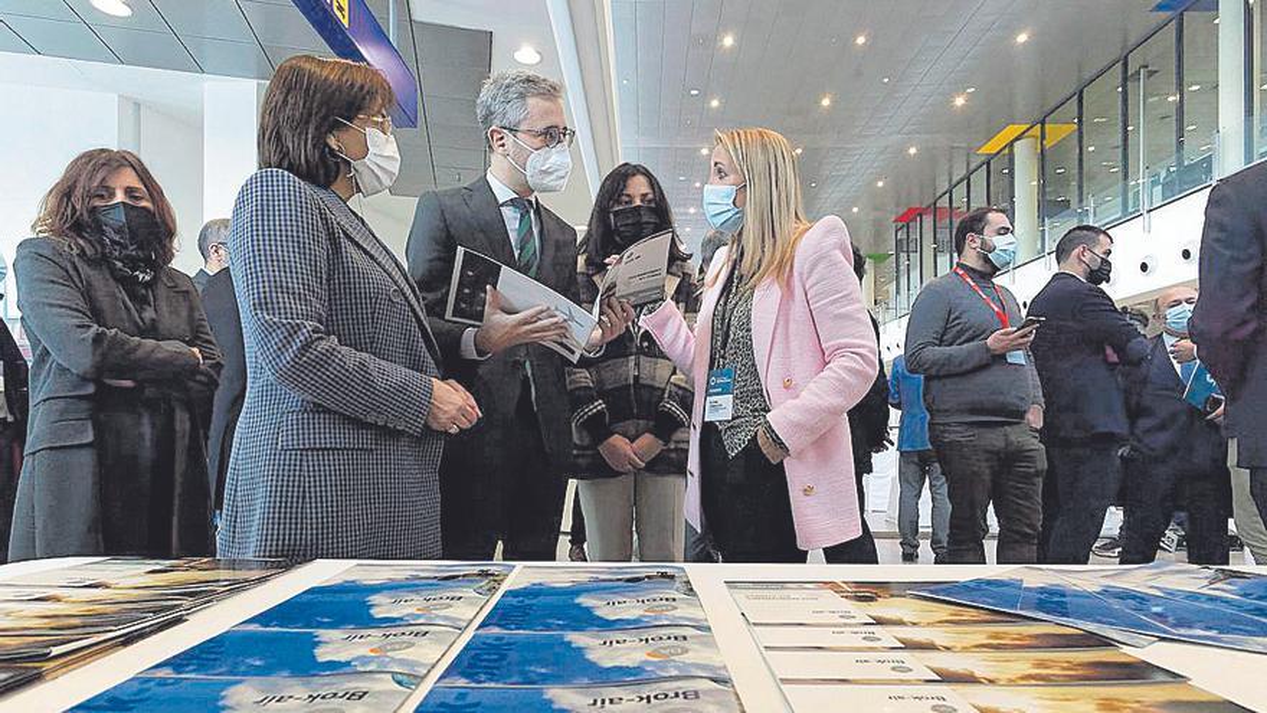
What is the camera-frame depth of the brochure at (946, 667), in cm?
56.3
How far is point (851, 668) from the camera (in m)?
0.562
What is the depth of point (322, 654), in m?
0.582
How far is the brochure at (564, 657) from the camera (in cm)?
57.3
